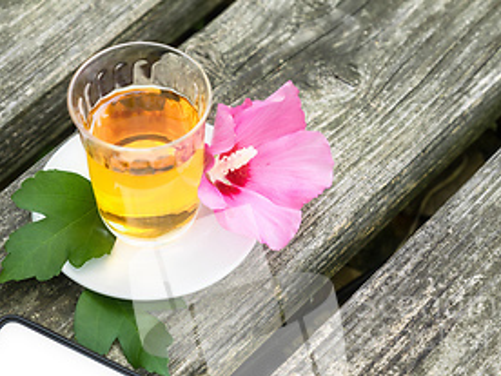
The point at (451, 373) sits seven hundred thirteen millimetres from the camera.
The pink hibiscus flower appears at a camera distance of seven hundred nine millimetres.
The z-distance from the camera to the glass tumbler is seven hundred seven millimetres.
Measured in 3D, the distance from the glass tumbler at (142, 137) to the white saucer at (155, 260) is sixty-seven millimetres.
